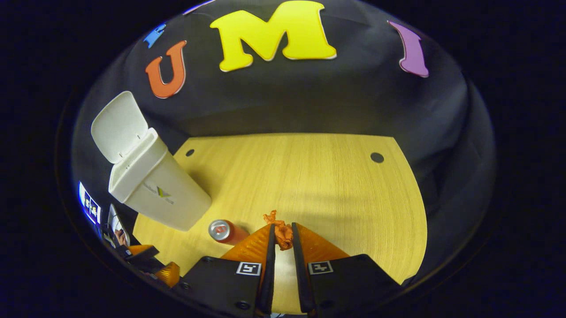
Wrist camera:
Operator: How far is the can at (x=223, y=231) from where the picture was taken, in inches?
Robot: 8.9 inches
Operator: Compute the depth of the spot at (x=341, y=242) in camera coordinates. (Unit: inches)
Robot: 11.2 inches
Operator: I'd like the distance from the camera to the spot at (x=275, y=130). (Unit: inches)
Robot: 22.0 inches
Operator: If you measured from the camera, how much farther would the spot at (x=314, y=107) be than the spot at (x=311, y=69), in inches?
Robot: 4.5 inches
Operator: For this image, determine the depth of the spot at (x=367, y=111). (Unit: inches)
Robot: 15.7 inches
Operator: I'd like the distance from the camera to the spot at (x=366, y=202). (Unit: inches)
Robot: 13.5 inches
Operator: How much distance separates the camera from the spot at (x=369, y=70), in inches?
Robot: 10.7 inches
